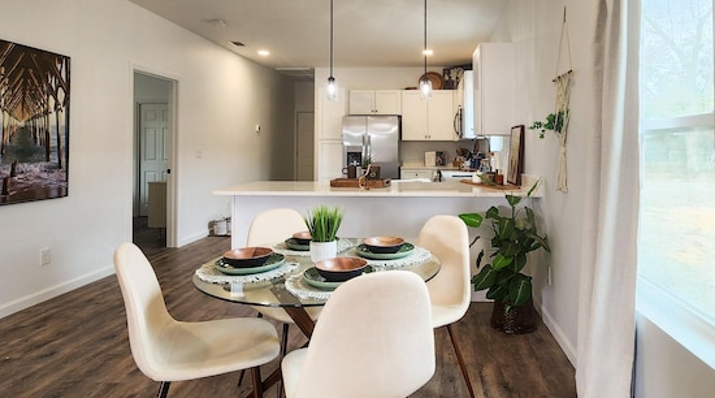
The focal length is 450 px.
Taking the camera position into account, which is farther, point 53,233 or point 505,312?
point 53,233

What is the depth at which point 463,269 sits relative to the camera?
7.00 feet

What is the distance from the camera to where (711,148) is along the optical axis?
4.57 feet

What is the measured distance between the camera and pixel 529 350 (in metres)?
2.64

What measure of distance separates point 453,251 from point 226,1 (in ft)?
11.6

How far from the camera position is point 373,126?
666 cm

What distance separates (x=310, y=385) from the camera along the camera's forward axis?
1221mm

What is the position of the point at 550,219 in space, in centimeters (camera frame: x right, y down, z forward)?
(126, 13, 293)

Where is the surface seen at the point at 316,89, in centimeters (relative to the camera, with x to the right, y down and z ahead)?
(-66, -178, 726)

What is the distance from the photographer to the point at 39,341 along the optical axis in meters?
2.74

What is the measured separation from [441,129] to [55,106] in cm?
498

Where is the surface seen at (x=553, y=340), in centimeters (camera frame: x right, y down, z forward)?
(122, 88, 279)

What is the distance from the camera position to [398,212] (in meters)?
3.54

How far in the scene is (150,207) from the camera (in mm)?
5652

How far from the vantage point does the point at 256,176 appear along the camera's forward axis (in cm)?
760

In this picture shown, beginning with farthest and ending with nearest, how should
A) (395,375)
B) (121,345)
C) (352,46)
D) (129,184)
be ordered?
(352,46) > (129,184) > (121,345) > (395,375)

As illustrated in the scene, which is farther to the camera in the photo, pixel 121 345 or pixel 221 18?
pixel 221 18

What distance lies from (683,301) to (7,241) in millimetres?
3987

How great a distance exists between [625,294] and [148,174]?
7.21 metres

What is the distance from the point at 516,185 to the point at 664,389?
2.31 meters

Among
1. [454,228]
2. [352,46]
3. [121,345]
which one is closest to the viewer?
[454,228]

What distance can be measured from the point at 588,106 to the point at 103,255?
4.14m

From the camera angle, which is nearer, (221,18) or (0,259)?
(0,259)
